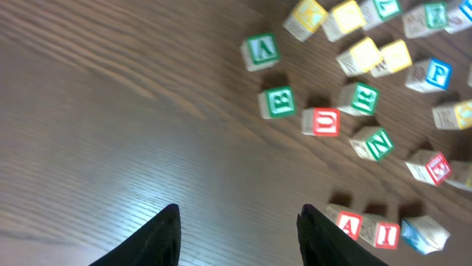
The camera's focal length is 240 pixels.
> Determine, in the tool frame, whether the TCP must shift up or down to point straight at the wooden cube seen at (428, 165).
Down
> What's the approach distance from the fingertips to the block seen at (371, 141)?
About 172 millimeters
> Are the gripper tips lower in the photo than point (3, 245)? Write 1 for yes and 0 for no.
0
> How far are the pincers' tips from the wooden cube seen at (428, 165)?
About 301 millimeters
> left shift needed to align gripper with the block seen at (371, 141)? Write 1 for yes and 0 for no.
0
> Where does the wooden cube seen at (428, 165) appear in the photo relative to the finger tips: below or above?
Above
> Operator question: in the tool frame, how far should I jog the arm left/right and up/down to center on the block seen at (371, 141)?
154 millimeters to the right and 57 millimeters down
